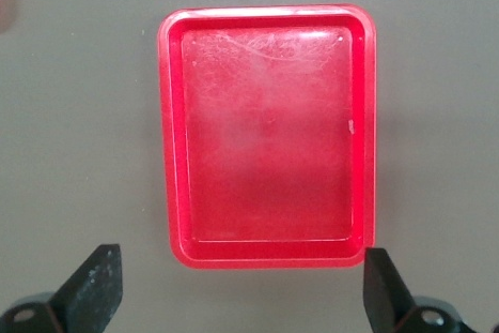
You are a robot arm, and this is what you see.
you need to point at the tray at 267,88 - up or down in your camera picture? Shift up.
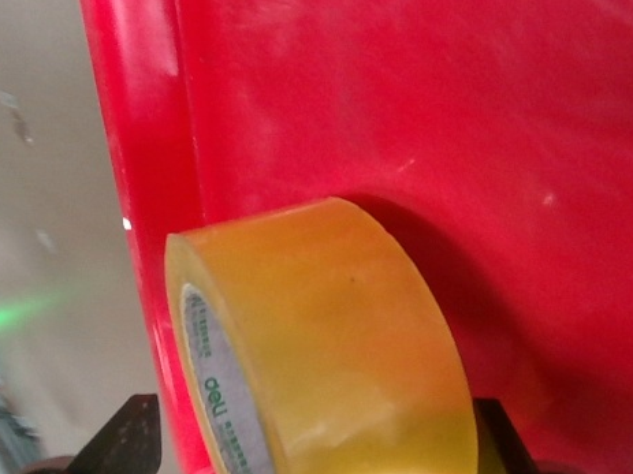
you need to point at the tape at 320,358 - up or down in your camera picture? Shift up.
